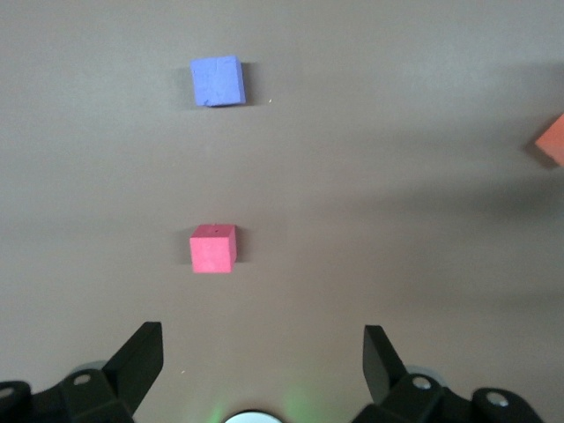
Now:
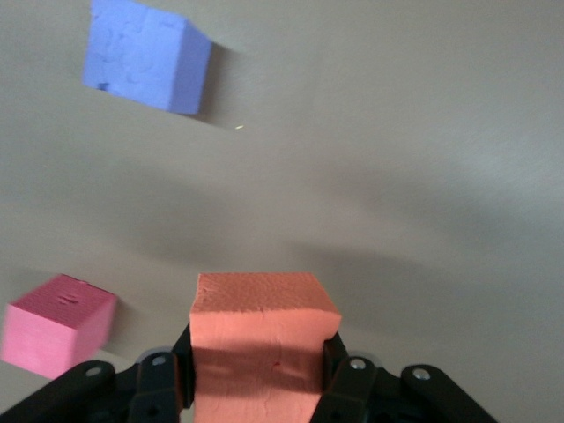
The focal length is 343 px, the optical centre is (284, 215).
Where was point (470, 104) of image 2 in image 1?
[382, 41]
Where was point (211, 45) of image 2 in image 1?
[241, 64]
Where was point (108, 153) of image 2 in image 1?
[205, 143]
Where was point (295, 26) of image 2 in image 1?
[280, 38]
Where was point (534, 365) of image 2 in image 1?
[477, 167]
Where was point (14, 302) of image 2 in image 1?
[191, 237]
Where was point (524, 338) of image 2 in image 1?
[465, 154]
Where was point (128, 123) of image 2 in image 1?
[211, 123]
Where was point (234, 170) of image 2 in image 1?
[275, 125]
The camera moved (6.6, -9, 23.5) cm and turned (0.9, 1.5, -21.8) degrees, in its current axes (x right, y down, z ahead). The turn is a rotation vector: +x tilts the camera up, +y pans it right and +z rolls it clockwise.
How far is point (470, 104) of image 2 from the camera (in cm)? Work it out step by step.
In image 1: (382, 41)
Lens distortion: small
Without the rotation = (382, 41) rotated by (-0.9, -1.5, 21.8) degrees = (427, 95)
Disparity in x = 427 - 470 = -43 px
Pixels from centre = 427 - 284 = 143 px
Depth = (focal length * move right - pixels from centre * move ahead) / disparity = (343 * 6.6 - 143 * 23.5) / (-43) = (2263.8 - 3360.5) / (-43) = -1096.7 / (-43) = 25.5 cm
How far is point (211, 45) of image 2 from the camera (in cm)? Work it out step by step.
In image 1: (241, 64)
Lens distortion: small
Without the rotation = (241, 64) rotated by (-0.9, -1.5, 21.8) degrees = (290, 63)
Disparity in x = 290 - 211 = 79 px
Pixels from centre = 290 - 284 = 6 px
Depth = (focal length * move right - pixels from centre * move ahead) / disparity = (343 * 6.6 - 6 * 23.5) / 79 = (2263.8 - 141) / 79 = 2122.8 / 79 = 26.9 cm
